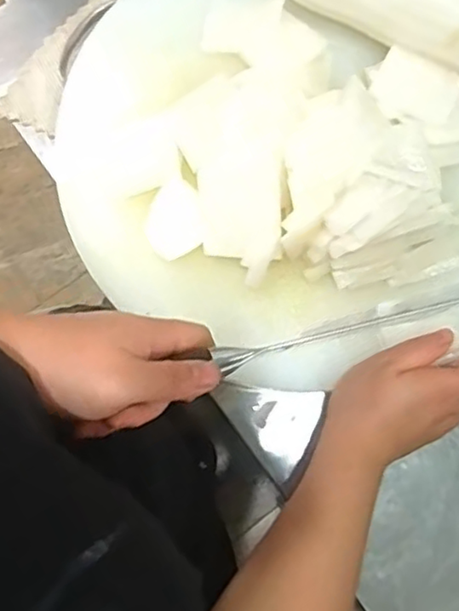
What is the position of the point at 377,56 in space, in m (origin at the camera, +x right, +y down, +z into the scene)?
(0.113, -0.190, 0.480)

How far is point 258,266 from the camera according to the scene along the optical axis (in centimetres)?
45.3

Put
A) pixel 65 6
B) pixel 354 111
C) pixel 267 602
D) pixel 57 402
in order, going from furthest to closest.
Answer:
pixel 65 6
pixel 354 111
pixel 267 602
pixel 57 402

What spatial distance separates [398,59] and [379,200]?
11.7 centimetres

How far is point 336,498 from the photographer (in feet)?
1.258

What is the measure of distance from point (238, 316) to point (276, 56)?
0.204 m

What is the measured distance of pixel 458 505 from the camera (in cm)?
46.3

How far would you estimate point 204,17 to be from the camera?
1.619 ft

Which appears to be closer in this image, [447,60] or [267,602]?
[267,602]

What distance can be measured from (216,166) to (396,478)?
0.852 ft

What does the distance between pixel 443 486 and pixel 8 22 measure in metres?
0.523

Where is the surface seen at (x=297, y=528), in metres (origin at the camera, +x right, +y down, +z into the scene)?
(0.040, 0.130, 0.377)

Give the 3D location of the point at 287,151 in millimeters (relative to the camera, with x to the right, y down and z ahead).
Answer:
(40, -107, 438)

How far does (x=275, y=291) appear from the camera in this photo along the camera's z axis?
45.4cm

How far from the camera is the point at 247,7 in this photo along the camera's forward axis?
0.495 m

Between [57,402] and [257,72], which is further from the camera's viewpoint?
[257,72]

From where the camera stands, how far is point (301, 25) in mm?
493

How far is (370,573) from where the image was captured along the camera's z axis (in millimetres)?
455

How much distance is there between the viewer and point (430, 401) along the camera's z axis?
407 mm

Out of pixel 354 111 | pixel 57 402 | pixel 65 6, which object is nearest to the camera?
pixel 57 402

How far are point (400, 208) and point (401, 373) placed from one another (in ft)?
0.369

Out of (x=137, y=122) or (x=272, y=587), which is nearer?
(x=272, y=587)

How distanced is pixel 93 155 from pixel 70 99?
0.052 meters
